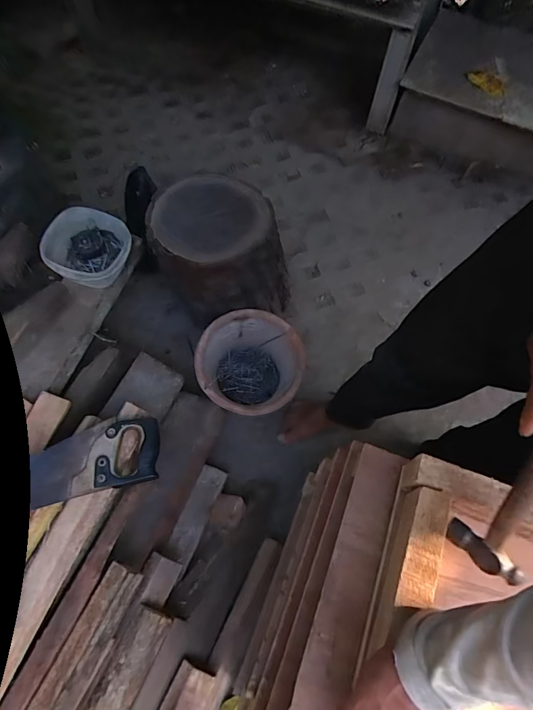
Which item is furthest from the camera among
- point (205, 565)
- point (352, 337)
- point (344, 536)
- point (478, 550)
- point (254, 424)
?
point (352, 337)

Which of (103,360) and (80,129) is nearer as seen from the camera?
(103,360)

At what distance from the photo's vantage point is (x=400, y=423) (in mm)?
1087

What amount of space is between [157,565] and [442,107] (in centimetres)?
167.6

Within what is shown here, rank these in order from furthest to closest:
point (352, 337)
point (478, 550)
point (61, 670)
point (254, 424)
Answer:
point (352, 337)
point (254, 424)
point (61, 670)
point (478, 550)

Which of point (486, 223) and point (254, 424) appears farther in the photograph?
point (486, 223)

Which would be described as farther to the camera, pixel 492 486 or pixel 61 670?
pixel 61 670

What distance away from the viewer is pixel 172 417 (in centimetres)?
95.0

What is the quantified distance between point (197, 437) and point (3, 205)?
768 millimetres

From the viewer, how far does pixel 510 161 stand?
151.3cm

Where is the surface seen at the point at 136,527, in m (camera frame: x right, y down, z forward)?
(-0.259, 0.345, 0.822)

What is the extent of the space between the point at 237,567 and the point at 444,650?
639 millimetres

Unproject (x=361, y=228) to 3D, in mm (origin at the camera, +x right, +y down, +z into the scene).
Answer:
(316, -420, 1365)

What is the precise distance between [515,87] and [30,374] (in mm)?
1722

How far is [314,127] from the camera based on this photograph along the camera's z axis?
1.57 meters

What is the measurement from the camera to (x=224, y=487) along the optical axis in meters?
0.94

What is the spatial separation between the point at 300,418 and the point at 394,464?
1.722ft

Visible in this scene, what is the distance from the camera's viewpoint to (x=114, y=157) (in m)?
1.41

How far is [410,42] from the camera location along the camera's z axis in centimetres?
129.4

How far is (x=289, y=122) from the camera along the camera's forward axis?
1544 mm

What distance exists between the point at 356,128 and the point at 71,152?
104.3 cm

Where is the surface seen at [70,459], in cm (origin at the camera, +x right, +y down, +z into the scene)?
(-34.2, 18.2, 71.5)

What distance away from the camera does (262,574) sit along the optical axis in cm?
83.8
